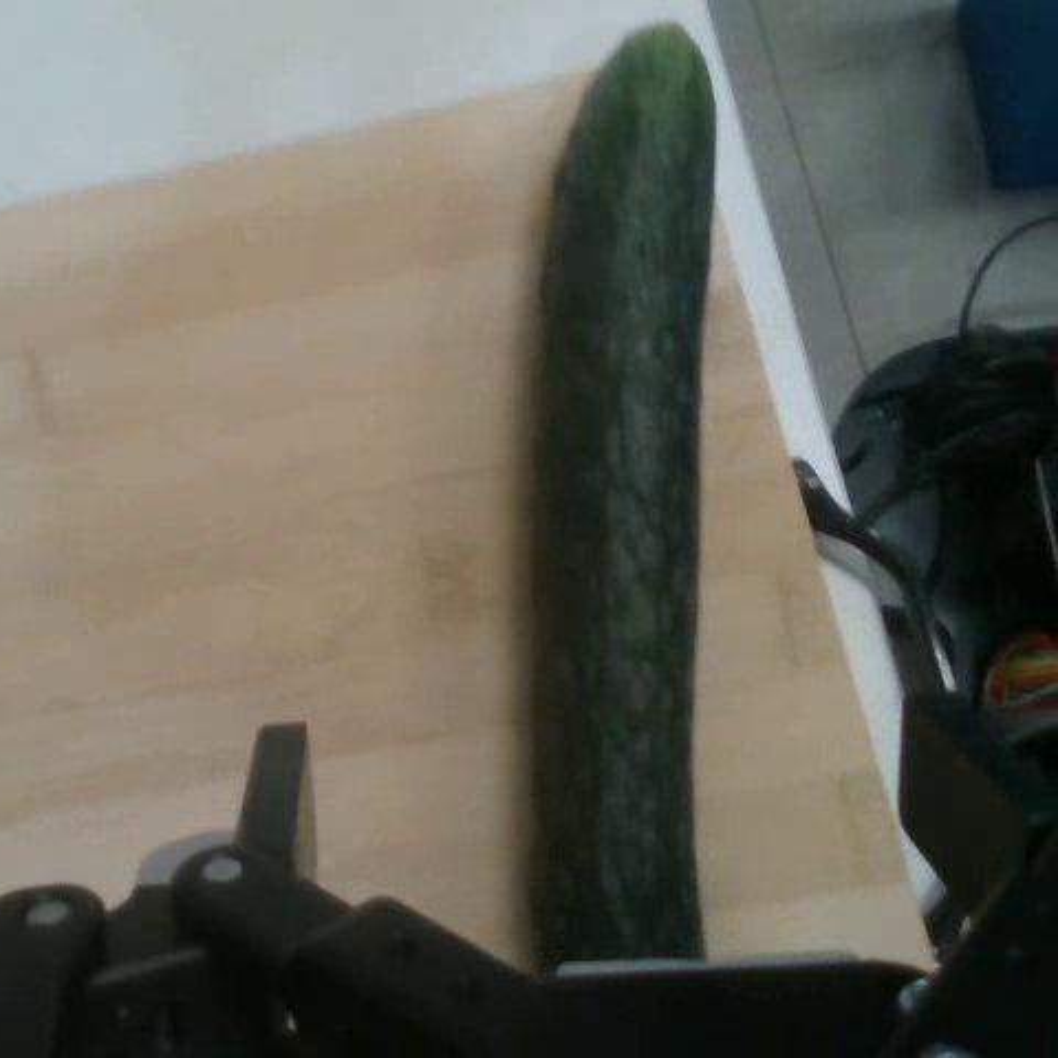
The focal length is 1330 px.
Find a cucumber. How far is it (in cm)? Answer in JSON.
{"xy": [613, 508], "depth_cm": 27.9}
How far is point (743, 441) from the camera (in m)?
0.316
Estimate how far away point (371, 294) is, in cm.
33.6
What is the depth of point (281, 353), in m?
0.335
